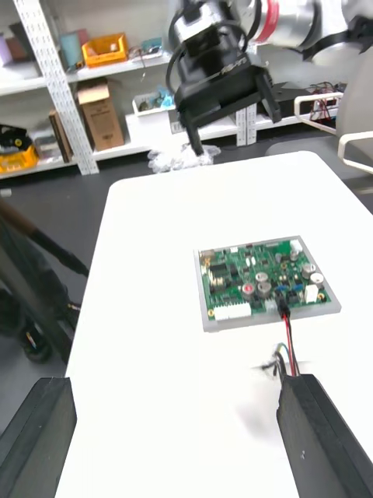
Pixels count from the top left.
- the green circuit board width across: 18.7cm.
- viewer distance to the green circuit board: 49.0cm.
